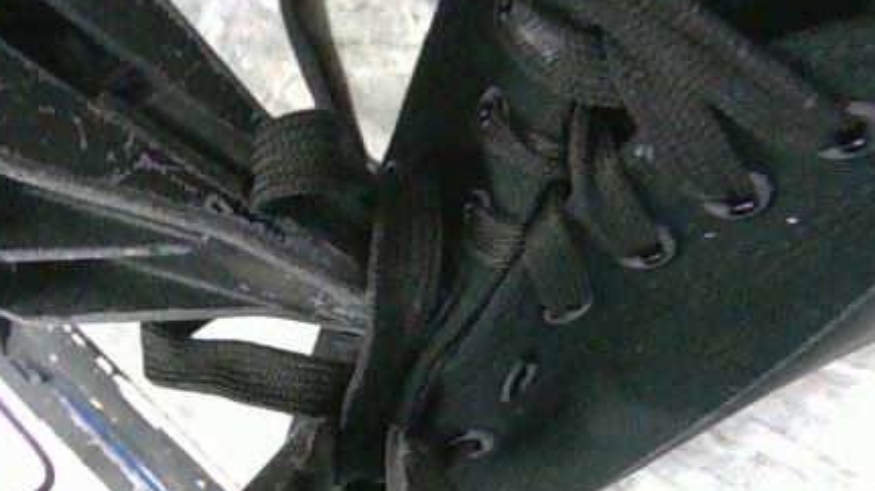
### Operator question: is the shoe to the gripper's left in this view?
no

